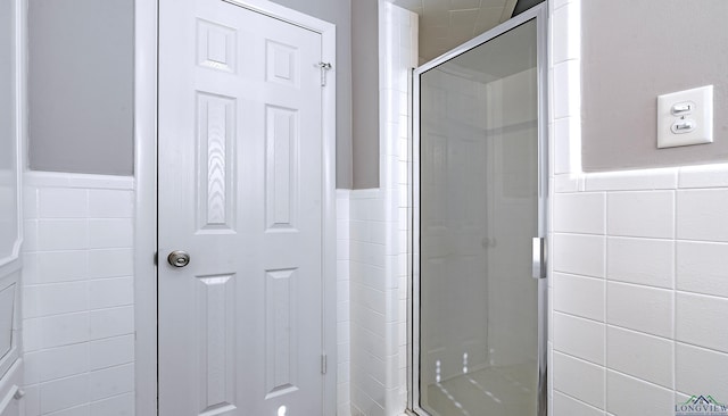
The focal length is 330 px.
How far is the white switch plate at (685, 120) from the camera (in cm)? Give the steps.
Endpoints: (685, 89), (685, 146)
Actual span ≈ 11.1 cm
Span in the image = 146 - 89 = 57 px
Distance from the camera = focal length * actual span / span in the image = 330 * 11.1 / 57 = 64.3 cm
